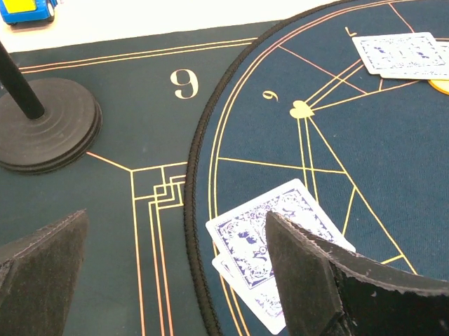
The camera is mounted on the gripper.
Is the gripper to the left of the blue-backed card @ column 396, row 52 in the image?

yes

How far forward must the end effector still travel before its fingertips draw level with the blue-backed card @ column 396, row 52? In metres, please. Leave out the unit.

0.235

